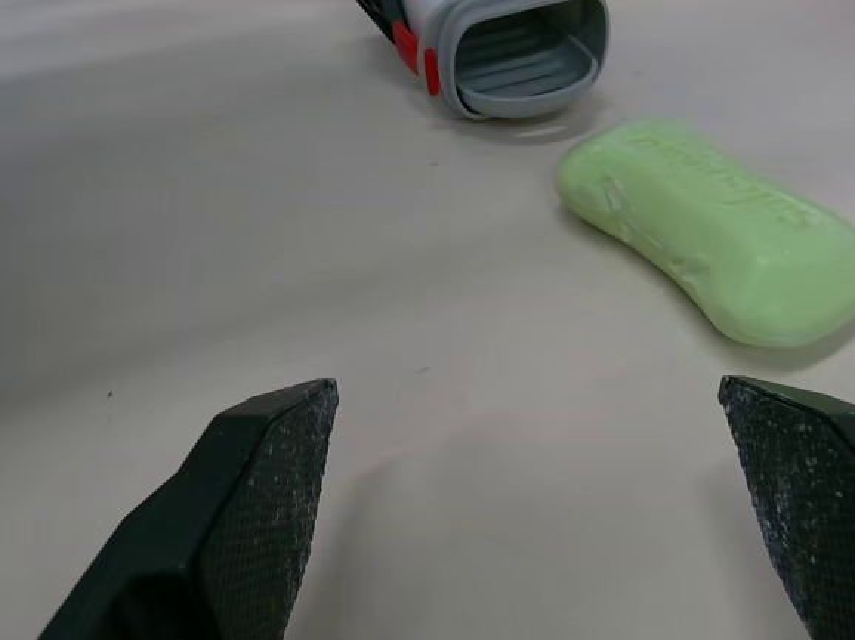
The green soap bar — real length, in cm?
8.6
